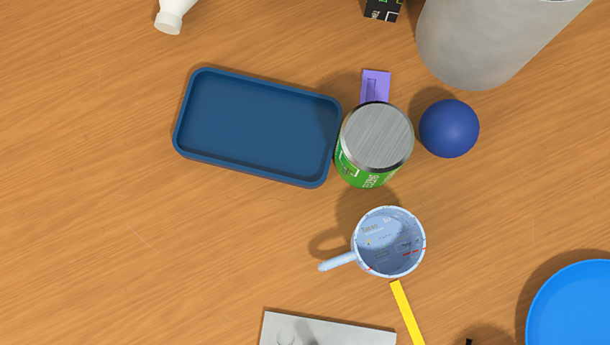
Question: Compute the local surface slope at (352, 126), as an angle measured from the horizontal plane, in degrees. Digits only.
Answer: 0

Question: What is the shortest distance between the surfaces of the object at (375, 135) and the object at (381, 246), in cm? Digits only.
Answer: 2.8

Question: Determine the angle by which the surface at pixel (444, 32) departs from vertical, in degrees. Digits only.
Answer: 0

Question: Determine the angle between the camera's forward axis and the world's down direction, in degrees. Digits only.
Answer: 11

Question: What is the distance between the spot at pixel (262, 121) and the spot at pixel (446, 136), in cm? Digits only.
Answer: 21.1

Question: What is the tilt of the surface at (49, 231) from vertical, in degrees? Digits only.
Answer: 90

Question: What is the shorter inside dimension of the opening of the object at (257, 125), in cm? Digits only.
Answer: 9.9

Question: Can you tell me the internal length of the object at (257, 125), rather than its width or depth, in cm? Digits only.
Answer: 17.2

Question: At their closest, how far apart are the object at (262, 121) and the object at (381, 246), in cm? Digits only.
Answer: 6.1

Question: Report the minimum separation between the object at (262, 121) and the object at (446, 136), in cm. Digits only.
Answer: 8.7

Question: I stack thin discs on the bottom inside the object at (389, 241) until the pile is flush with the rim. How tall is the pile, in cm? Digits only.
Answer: 5.7

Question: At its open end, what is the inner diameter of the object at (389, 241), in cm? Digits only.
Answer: 6.9

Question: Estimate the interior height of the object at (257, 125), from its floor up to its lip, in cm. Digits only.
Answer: 1.6

